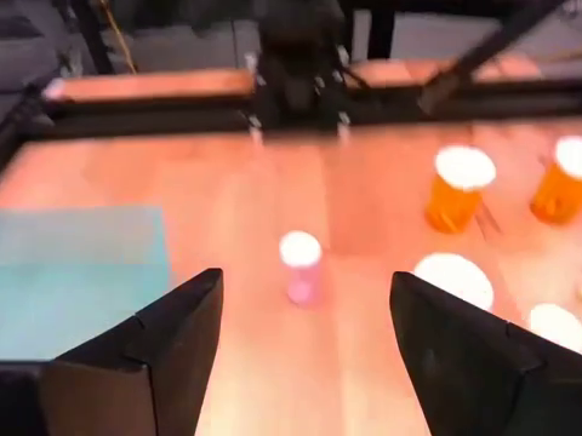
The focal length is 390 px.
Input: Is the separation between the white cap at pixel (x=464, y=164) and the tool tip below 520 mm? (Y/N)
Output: Y
